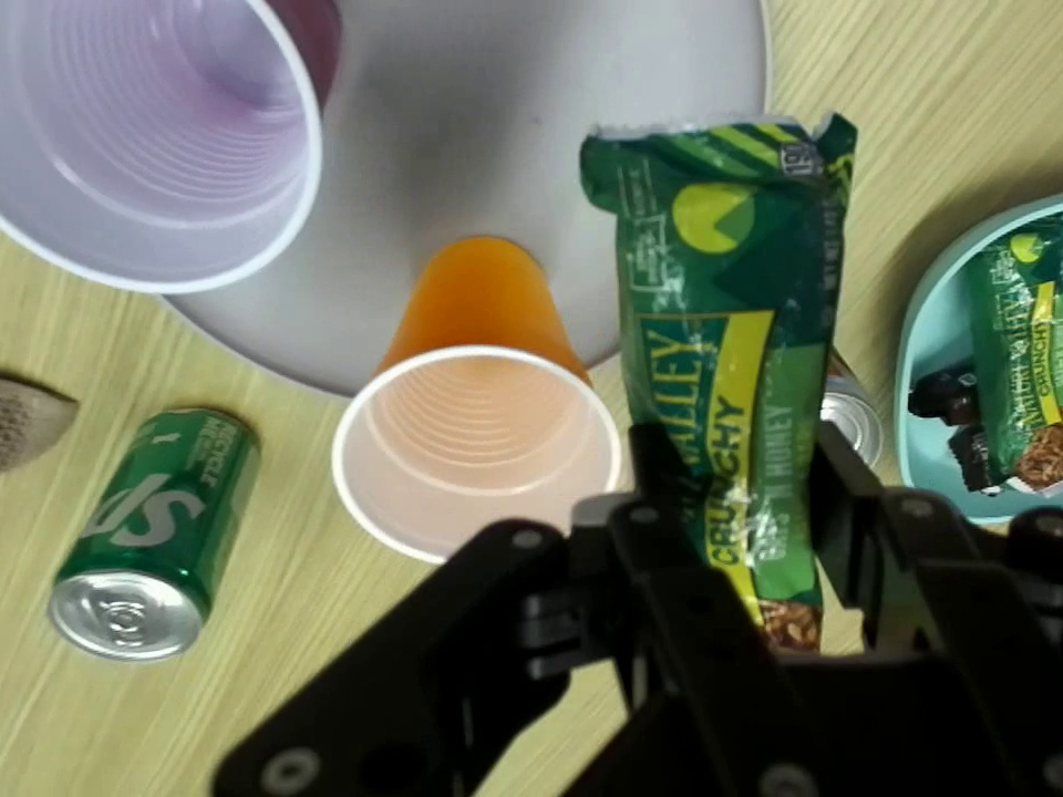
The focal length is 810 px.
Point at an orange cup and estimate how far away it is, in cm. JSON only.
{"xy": [478, 435], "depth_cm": 33.0}
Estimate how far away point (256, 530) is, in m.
0.428
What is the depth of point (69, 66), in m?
0.232
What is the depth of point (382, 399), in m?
0.282
